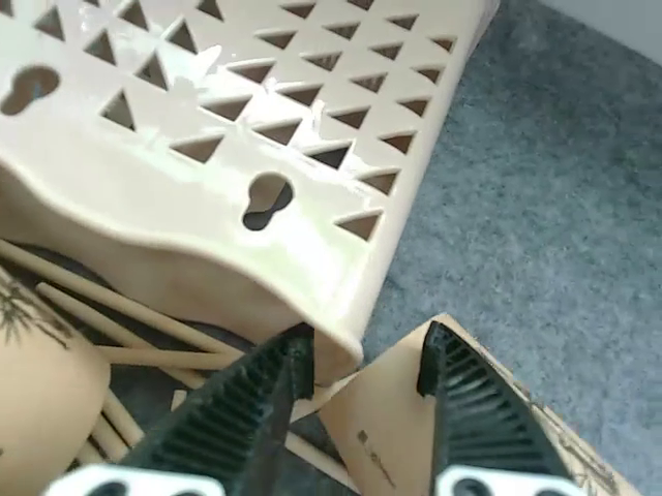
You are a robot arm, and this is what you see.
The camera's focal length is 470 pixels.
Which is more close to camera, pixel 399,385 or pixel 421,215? Pixel 399,385
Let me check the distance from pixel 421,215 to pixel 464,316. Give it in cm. 5.0 cm
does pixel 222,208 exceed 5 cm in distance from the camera Yes
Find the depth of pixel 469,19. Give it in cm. 17.8 cm
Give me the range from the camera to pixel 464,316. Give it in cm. 20.0 cm
